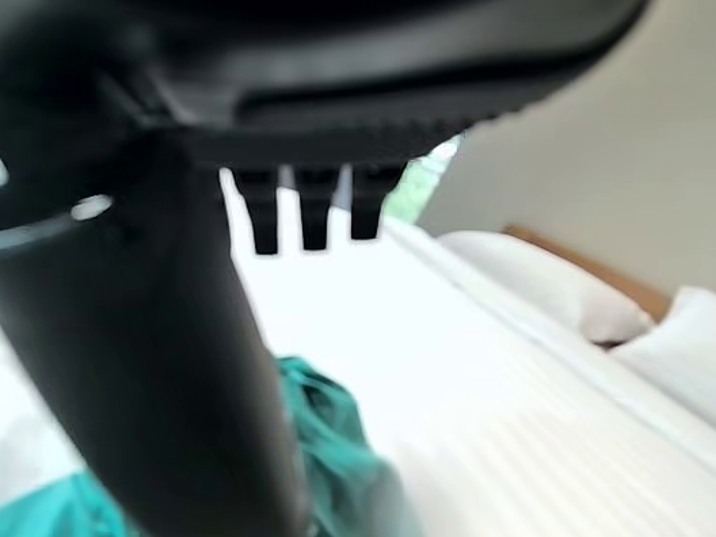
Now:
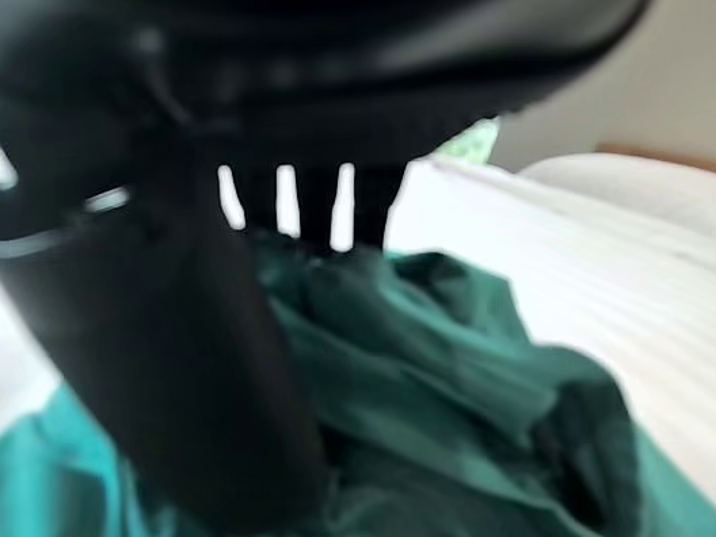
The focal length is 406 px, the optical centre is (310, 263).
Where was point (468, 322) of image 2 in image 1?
[300, 442]
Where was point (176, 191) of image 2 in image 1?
on the gripper
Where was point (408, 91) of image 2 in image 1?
on the gripper
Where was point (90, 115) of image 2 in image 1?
on the gripper
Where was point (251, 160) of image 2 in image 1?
on the gripper
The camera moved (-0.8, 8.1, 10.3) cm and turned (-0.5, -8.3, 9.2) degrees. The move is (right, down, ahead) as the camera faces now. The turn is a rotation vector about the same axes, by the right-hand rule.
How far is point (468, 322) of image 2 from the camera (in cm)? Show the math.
Same point in image 1: (300, 442)
Lens distortion: small
Corrected for the turn = (300, 442) rotated by (0.5, 8.3, -9.2) degrees = (388, 434)
Shift in y = 434 - 322 = 112 px
Pixels from centre = 434 - 263 = 171 px
Depth = (focal length * move down - pixels from centre * move ahead) / shift = (406 * 8.1 - 171 * 10.3) / 112 = (3288.6 - 1761.3) / 112 = 1527.3 / 112 = 13.6 cm
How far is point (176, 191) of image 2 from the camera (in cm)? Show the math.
Same point in image 1: it moves with the camera, so can't triangulate
Estimated depth ≈ 5.8 cm
